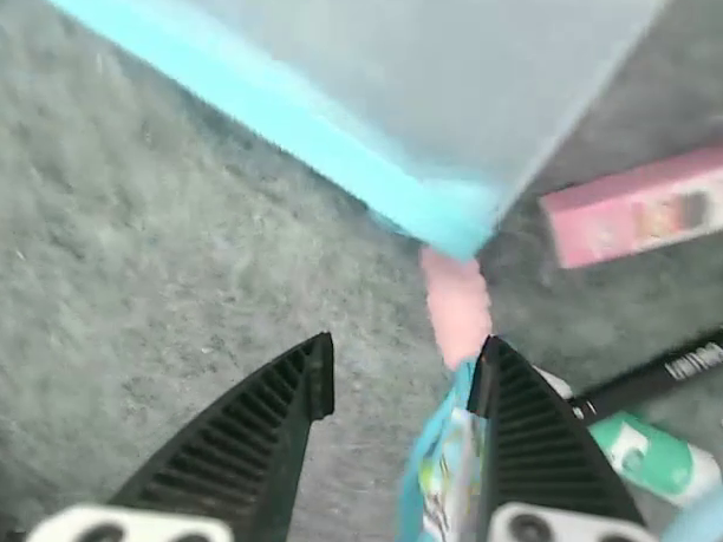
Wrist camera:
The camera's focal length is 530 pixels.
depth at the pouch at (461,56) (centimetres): 13.0
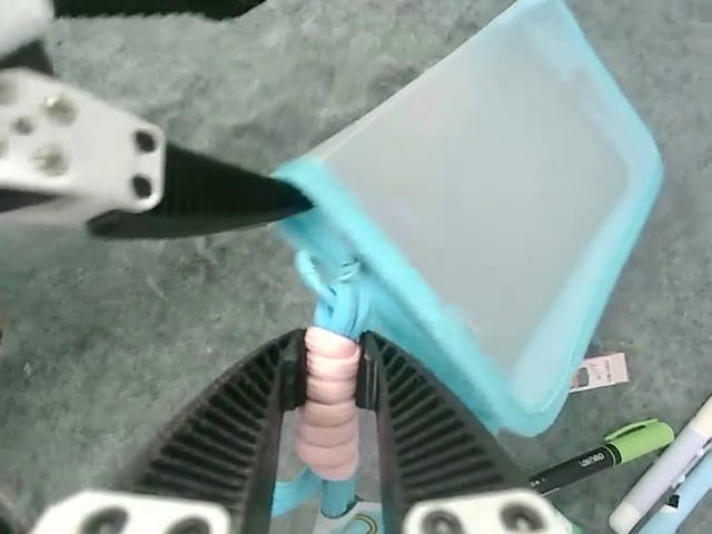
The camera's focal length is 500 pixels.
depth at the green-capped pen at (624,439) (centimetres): 26.8
